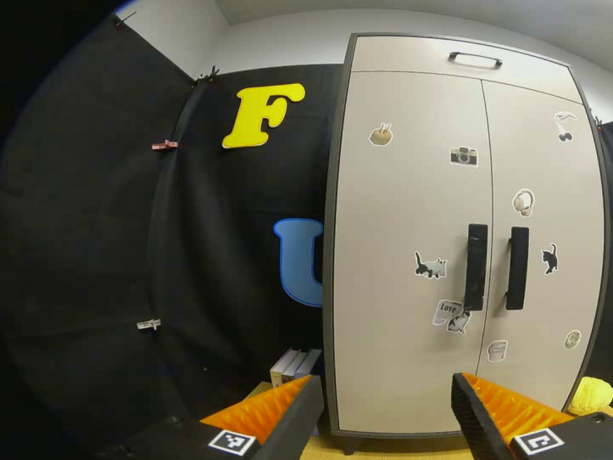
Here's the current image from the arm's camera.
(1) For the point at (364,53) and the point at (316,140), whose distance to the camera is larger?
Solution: The point at (316,140).
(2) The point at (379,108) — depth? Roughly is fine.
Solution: Around 0.43 metres.
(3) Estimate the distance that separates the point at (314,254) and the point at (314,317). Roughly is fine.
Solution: Around 0.24 metres.
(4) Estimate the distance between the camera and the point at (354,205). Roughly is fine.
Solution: Around 0.42 metres.
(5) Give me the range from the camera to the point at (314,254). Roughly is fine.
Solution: Around 0.85 metres.
